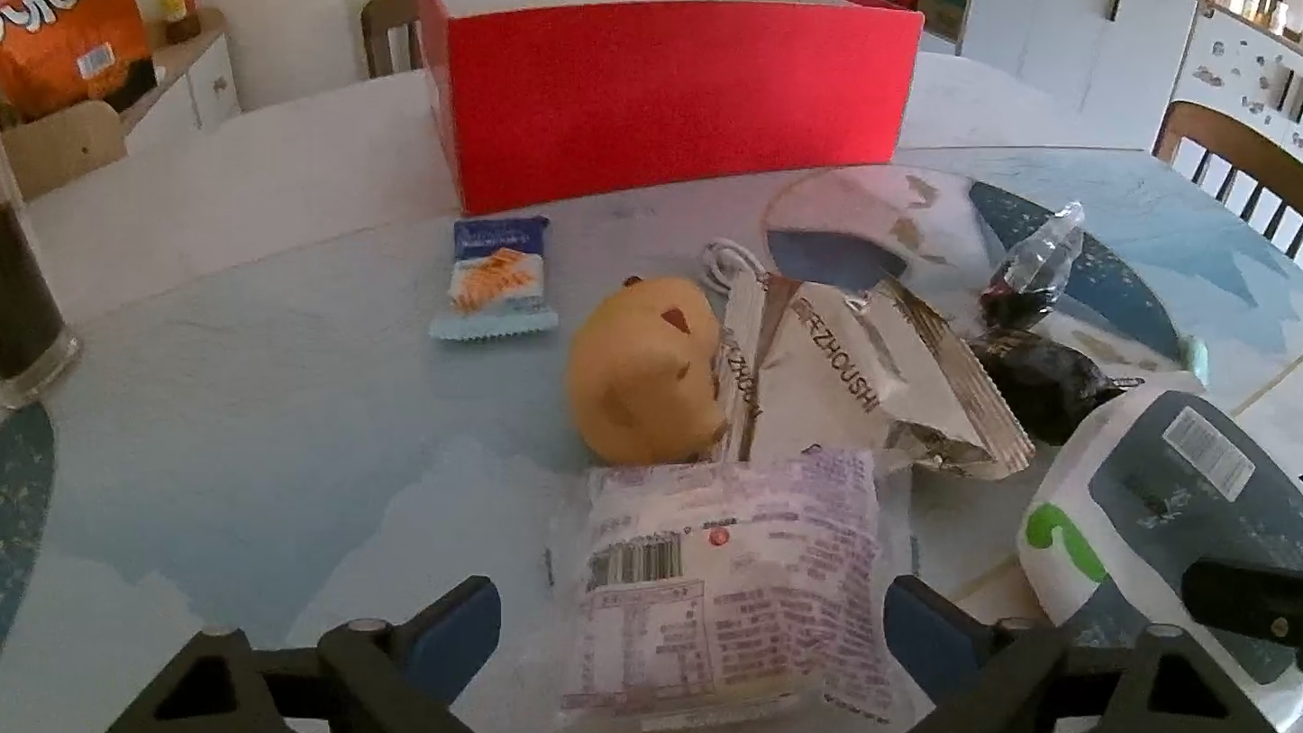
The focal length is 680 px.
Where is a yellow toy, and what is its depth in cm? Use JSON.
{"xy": [642, 358], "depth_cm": 18.5}
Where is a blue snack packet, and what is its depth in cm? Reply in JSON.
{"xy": [496, 288], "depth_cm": 25.8}
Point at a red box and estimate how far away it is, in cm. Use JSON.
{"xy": [576, 77], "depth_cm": 29.3}
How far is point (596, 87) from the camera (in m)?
0.301
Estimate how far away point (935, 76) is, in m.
0.611
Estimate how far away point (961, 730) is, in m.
0.067
